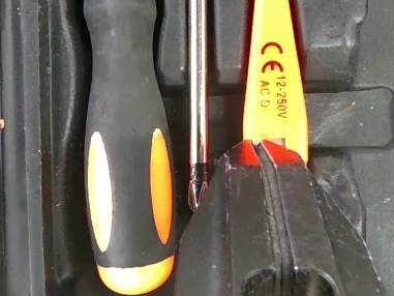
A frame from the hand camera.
Prompt: Camera-to-orange tester seen at (274, 59) range?
Response: 10.5 centimetres.

Prompt: The screwdriver seen at (129, 194) — depth?
Response: 10.3 centimetres.

Prompt: Not the pixel distance, the real one: how far is the orange tester seen at (274, 59) from pixel (307, 13)?
Response: 1.5 centimetres.

Prompt: How far does the screwdriver seen at (129, 194) sit from pixel (53, 81)?
Response: 3.5 centimetres.

Prompt: Give me the range from the camera to pixel (78, 63).
Response: 10.9 centimetres.

